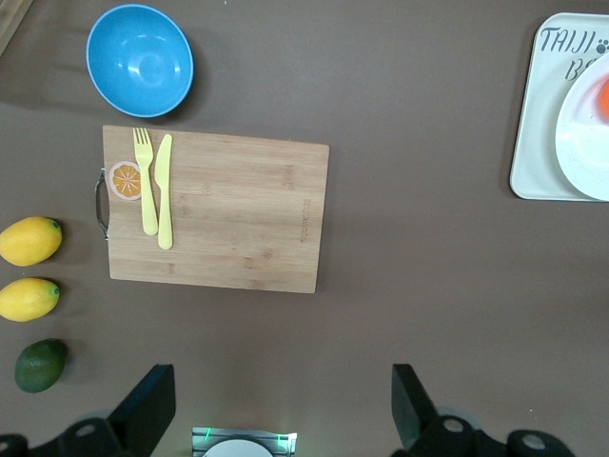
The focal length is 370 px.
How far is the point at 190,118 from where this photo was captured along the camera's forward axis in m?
0.547

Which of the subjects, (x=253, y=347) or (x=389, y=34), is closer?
(x=389, y=34)

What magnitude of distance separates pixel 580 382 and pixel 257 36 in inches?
32.49

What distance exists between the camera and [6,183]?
55.8 cm

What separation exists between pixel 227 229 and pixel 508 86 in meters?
0.481

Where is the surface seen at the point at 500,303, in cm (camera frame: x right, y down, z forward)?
(33.7, 12.3, 63.9)

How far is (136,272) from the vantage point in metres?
0.590

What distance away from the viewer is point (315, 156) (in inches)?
21.81

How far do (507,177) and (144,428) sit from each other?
615 millimetres

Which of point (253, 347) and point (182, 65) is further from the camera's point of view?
point (253, 347)

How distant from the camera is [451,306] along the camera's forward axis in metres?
0.637

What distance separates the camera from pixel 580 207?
1.973 ft

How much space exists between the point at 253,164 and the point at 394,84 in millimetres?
241

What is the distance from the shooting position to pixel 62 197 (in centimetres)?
56.6

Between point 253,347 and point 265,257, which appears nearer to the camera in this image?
point 265,257

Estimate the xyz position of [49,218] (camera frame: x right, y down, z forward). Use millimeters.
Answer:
(-395, -22, 559)

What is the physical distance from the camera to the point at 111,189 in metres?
0.553

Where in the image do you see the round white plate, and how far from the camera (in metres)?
(582, 143), 0.572 metres
